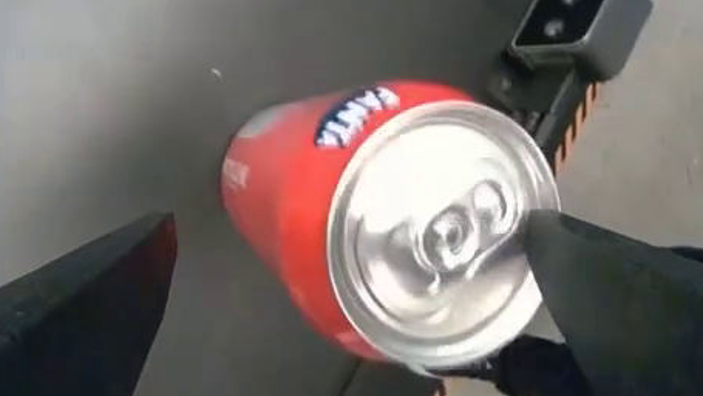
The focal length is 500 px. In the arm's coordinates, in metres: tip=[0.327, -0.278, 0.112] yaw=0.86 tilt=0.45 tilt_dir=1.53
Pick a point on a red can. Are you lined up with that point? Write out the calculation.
Red can: at (404, 226)
Going straight down, the gripper lands at: (351, 232)
Error right in the picture ≈ 0.005 m
Error up in the picture ≈ 0.003 m
Picture right, in the arm's axes = (cos(yaw), sin(yaw)) = (cos(0.86), sin(0.86)) = (0.652, 0.758)
Picture up, in the arm's axes = (-sin(yaw), cos(yaw)) = (-0.758, 0.652)
Move = error right × picture right + error up × picture up = 0.005 × (0.652, 0.758) + 0.003 × (-0.758, 0.652) = (0.001, 0.006) m
Goal = tip + move = (0.327, -0.278) + (0.001, 0.006) = (0.328, -0.272) m
Distance to move = √(0.001² + 0.006²) = 0.006 m
Lined up (within 0.02 m)? 0.006 < 0.02, so yes
